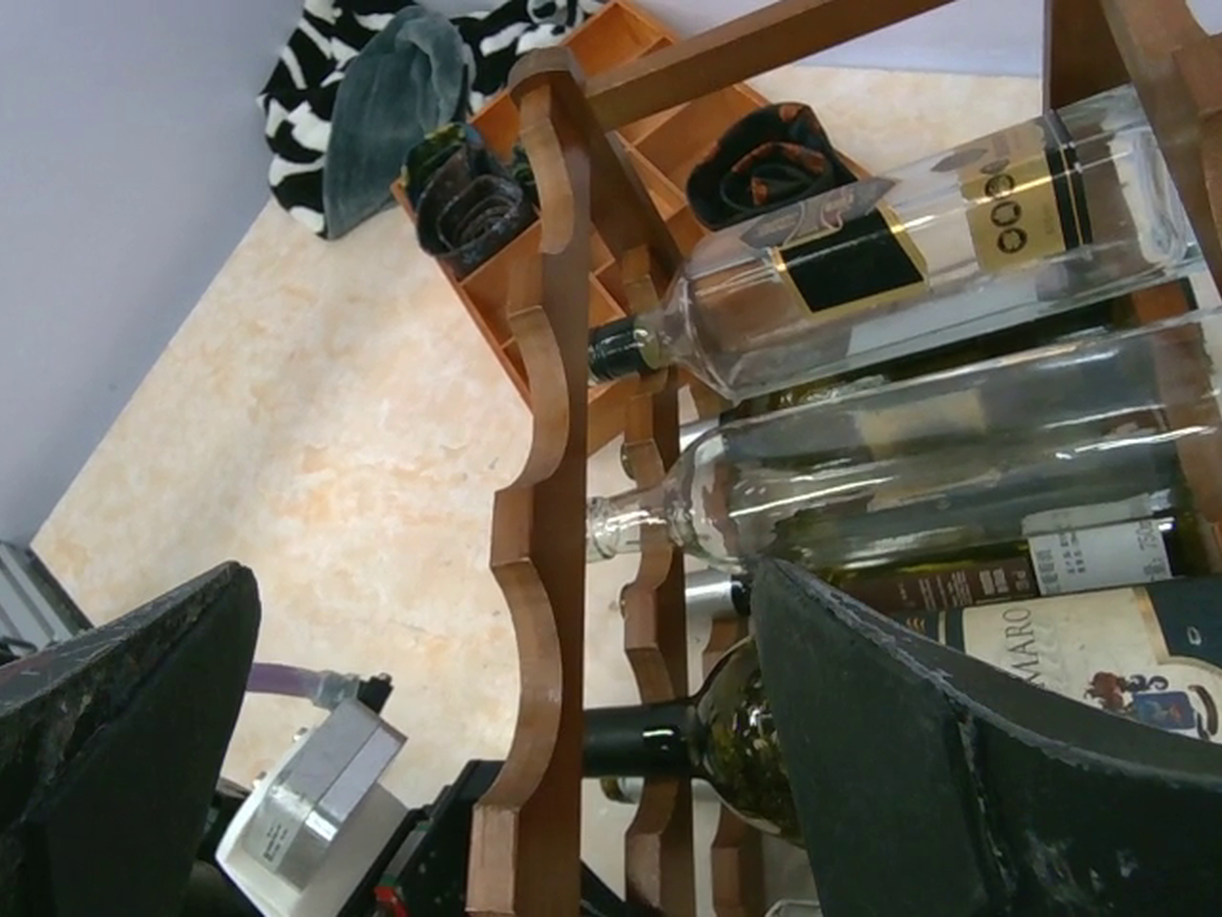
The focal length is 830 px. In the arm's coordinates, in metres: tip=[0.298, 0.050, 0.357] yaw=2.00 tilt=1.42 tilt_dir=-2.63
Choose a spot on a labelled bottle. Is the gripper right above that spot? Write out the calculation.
Labelled bottle: at (1018, 228)
Spot straight below the gripper: (744, 754)
Gap right in the picture: about 0.130 m
Gap up in the picture: about 0.167 m
Picture right, in the arm's axes = (cos(yaw), sin(yaw)) = (cos(2.00), sin(2.00)) = (-0.416, 0.909)
Picture up, in the arm's axes = (-sin(yaw), cos(yaw)) = (-0.909, -0.416)
Move = gap right * picture right + gap up * picture up = 0.130 * (-0.416, 0.909) + 0.167 * (-0.909, -0.416) = (-0.206, 0.049) m
New position = tip + move = (0.298, 0.050) + (-0.206, 0.049) = (0.092, 0.099) m
Length of the move = sqrt((-0.206)^2 + 0.049^2) = 0.212 m
Lined up (within 0.02 m)? 0.212 >= 0.02, so no
